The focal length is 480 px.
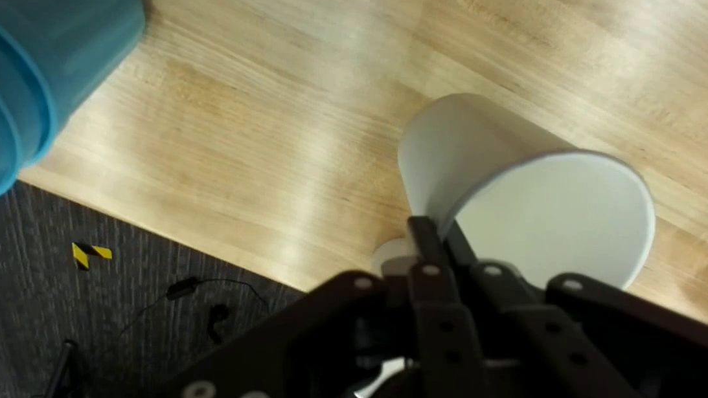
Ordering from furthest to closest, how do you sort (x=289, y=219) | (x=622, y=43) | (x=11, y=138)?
(x=289, y=219), (x=622, y=43), (x=11, y=138)

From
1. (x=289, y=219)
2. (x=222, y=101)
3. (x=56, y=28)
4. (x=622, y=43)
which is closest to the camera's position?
(x=56, y=28)

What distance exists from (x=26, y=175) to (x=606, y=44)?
1.303 ft

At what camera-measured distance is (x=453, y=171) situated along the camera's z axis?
0.165m

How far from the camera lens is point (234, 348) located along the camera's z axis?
9.4 cm

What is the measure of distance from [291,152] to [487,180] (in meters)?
0.196

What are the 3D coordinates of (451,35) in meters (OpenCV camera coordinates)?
(0.054, -0.091, 0.265)

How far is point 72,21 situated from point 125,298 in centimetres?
198.7

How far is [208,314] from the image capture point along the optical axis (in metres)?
1.959

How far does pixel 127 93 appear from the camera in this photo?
0.303 m

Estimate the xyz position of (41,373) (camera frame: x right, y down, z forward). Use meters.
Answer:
(-1.557, 0.872, 2.355)

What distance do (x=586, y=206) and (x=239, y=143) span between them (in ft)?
0.714

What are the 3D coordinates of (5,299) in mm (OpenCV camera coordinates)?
(-1484, 431, 2013)

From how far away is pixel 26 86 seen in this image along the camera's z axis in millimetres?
167

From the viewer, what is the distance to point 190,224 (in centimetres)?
36.9

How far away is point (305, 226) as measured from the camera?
362 millimetres

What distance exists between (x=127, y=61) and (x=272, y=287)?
1602 mm

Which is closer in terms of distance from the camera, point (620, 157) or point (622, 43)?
point (622, 43)

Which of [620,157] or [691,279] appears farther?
[691,279]

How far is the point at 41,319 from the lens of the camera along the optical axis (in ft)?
6.810

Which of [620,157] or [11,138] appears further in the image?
[620,157]

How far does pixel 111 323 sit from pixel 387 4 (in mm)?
2188

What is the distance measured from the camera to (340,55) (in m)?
0.277
